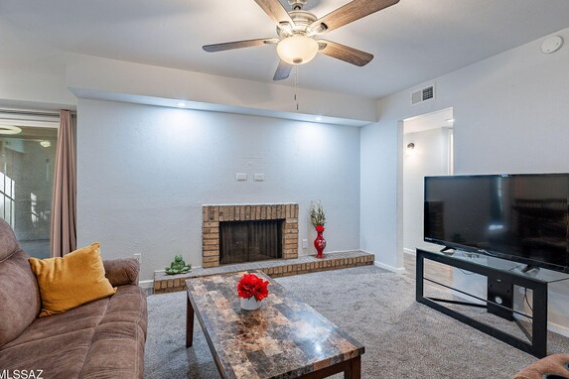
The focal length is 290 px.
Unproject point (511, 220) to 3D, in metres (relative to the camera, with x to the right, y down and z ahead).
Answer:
(1.94, 0.26, 2.54)

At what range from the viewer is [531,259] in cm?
241

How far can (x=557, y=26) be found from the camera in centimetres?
244

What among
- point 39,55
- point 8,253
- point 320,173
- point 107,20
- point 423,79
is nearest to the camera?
point 8,253

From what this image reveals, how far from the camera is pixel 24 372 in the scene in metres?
1.19

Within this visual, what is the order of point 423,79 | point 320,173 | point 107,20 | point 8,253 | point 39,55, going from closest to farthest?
point 8,253 < point 107,20 < point 39,55 < point 423,79 < point 320,173

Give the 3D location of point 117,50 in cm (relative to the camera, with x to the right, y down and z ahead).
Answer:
(-168, -140, 278)

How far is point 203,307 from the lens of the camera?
184 centimetres

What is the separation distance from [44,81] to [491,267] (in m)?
5.22

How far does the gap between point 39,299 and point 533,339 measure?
341cm

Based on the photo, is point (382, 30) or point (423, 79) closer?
point (382, 30)

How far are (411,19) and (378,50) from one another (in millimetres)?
539

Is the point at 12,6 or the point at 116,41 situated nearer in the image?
the point at 12,6

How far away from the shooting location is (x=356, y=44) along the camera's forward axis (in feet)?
8.84

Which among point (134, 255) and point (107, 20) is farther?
point (134, 255)

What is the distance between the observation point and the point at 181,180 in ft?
12.1

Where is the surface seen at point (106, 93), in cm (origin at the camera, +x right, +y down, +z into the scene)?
(-195, -105, 304)

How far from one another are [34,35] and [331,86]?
10.6 ft

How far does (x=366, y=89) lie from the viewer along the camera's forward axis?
4.06m

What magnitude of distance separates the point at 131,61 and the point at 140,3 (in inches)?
45.9

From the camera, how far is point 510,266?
102 inches

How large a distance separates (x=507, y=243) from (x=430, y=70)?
6.66 ft

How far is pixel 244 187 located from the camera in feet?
13.4
